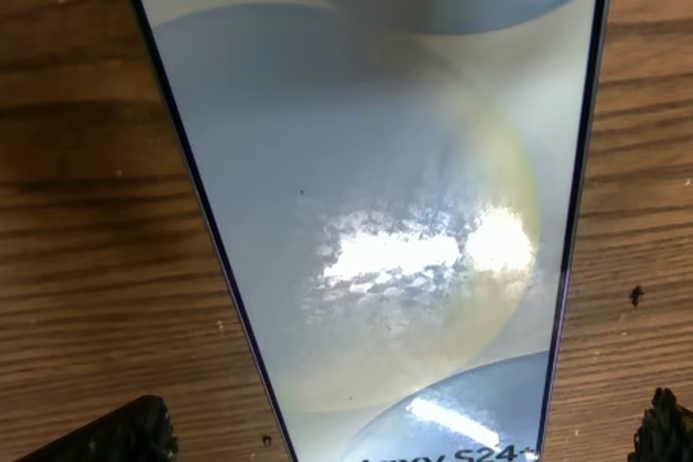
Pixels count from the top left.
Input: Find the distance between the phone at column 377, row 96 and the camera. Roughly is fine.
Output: 85 mm
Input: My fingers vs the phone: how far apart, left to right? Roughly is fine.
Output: Left: 5 mm
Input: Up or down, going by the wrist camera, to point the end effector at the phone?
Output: Up
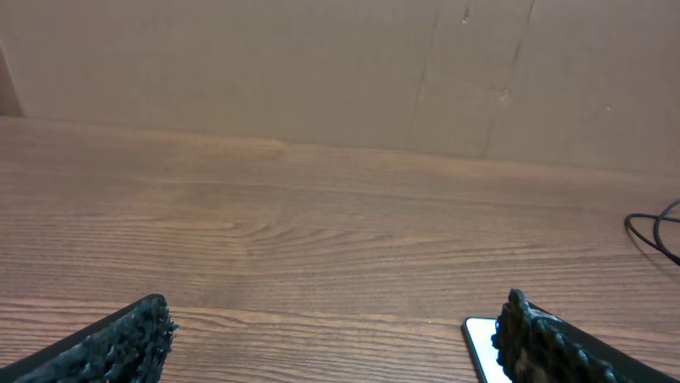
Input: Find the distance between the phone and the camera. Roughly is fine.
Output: 299 mm
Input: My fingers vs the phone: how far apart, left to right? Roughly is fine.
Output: Right: 121 mm
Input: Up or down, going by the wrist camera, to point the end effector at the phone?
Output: Down
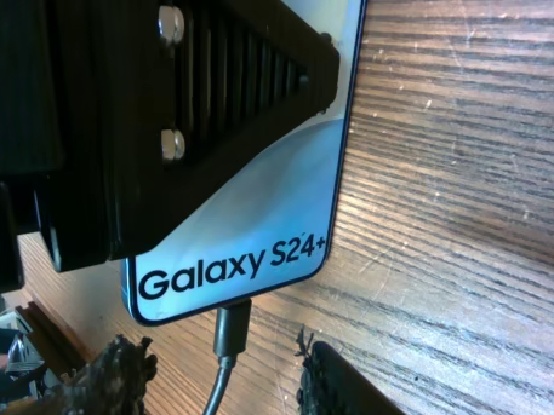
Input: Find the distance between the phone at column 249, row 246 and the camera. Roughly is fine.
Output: 125 mm
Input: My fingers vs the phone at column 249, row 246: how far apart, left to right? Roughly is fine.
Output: Right: 7 mm
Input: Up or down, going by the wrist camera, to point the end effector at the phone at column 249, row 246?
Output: Up
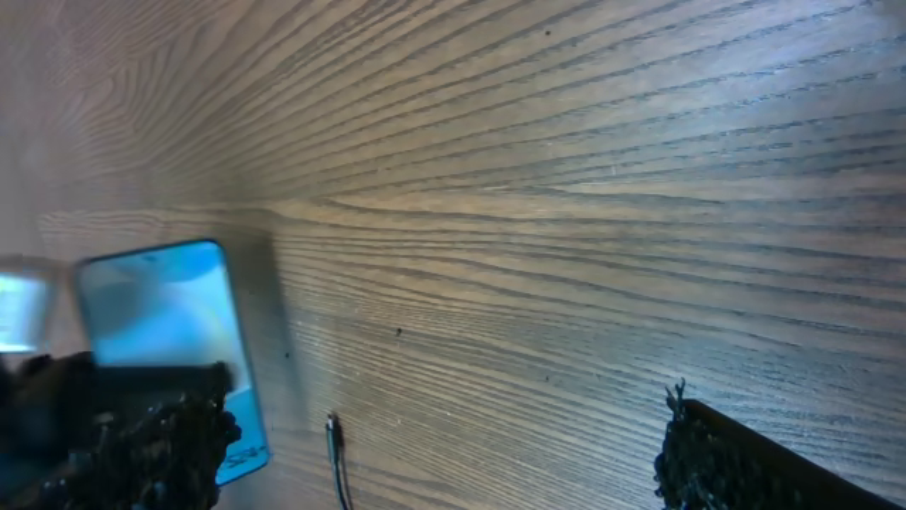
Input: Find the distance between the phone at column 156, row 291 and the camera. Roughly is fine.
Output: 255 mm
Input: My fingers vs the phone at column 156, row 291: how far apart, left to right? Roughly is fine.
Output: Left: 165 mm
